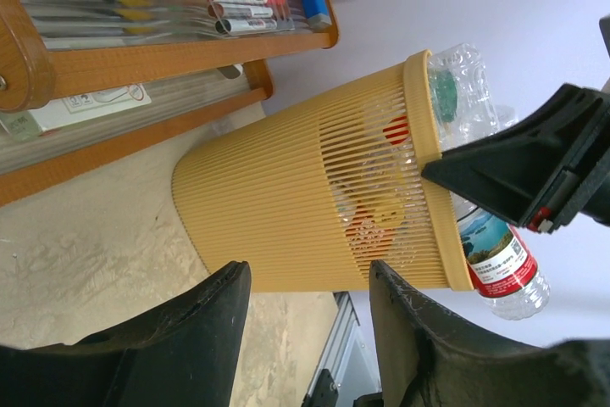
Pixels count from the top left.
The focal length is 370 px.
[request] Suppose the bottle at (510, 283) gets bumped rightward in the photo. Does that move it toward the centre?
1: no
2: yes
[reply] 1: no
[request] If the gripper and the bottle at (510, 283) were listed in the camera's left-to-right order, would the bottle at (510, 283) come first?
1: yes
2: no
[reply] 2: no
